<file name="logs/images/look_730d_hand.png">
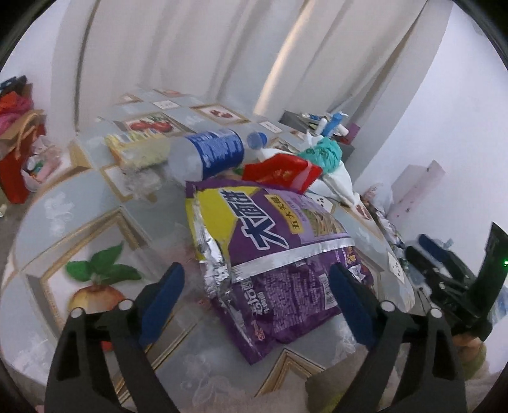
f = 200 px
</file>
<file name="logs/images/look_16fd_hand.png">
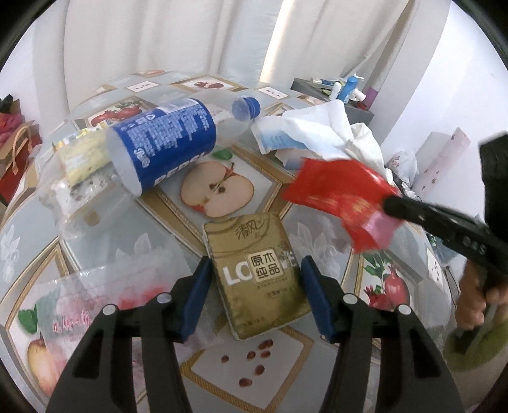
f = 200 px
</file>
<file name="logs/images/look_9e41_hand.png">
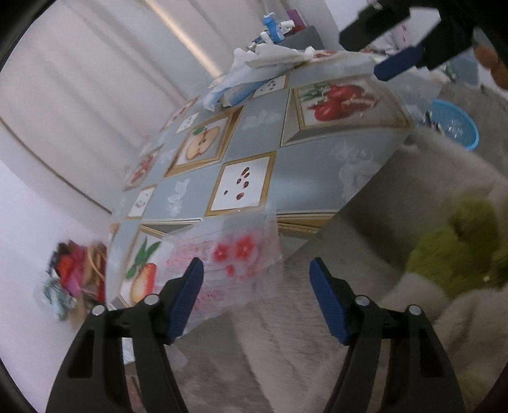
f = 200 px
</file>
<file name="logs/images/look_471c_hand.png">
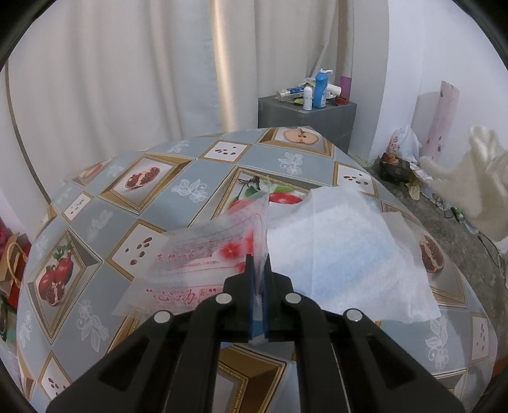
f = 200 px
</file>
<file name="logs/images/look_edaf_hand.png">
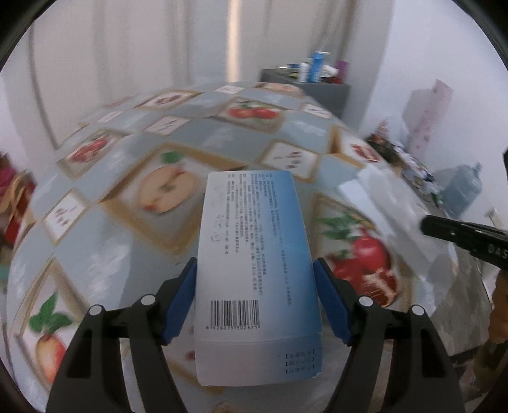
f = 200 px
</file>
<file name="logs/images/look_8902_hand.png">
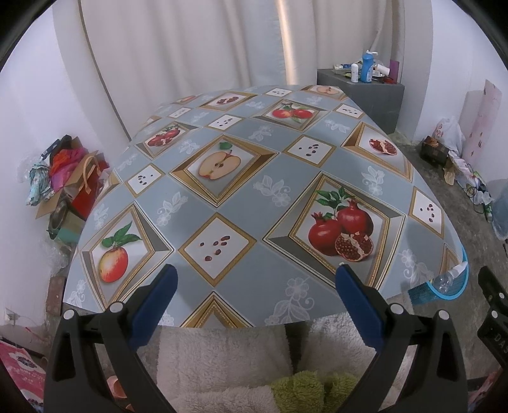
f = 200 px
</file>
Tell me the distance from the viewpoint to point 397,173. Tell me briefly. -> Somewhere near 241 millimeters.
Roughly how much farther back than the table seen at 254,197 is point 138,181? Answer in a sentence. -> Point 138,181 is farther by 60 millimeters.
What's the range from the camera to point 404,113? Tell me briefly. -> Close to 938 millimeters.
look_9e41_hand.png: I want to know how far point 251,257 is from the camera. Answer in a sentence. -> The camera is 135 millimeters from point 251,257.
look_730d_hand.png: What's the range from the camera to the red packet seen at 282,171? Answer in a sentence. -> It's roughly 249 millimeters from the lens.
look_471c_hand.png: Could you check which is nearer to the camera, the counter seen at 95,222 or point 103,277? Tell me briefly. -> Point 103,277, by the look of it.
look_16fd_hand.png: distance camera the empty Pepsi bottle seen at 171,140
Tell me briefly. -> 129 millimeters or so.
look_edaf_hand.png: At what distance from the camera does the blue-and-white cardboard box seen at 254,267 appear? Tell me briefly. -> Around 110 millimeters.
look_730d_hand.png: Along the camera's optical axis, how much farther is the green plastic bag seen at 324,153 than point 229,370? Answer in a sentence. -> It's 185 millimeters farther away.
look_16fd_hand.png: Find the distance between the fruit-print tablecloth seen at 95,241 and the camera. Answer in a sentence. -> I'd say 115 millimeters.
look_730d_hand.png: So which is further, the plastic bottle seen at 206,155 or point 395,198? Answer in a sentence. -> Point 395,198 sits farther back.
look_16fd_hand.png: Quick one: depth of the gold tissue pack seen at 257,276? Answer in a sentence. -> I'd say 108 millimeters.
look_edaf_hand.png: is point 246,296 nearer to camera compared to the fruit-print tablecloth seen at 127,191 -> yes
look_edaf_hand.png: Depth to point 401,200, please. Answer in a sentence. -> It's 207 millimeters away.
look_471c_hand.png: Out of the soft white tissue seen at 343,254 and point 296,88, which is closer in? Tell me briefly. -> Should be the soft white tissue seen at 343,254.
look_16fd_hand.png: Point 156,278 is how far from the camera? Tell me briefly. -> 117 millimeters or so.
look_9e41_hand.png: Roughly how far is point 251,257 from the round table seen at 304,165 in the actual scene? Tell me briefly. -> Estimated: 84 millimeters.
